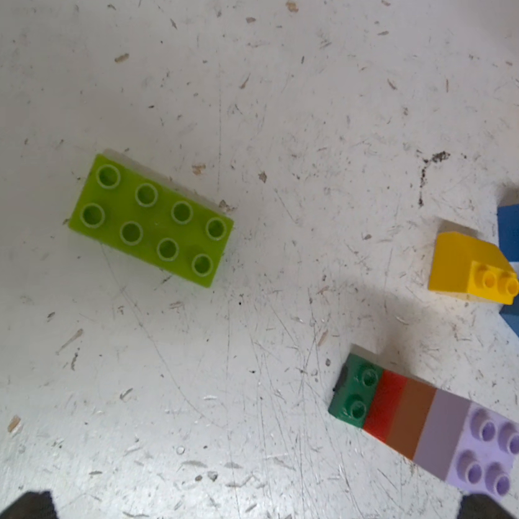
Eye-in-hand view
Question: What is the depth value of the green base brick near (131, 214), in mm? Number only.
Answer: 174

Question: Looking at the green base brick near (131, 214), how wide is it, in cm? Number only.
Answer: 3.0

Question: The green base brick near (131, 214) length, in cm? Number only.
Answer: 6.2

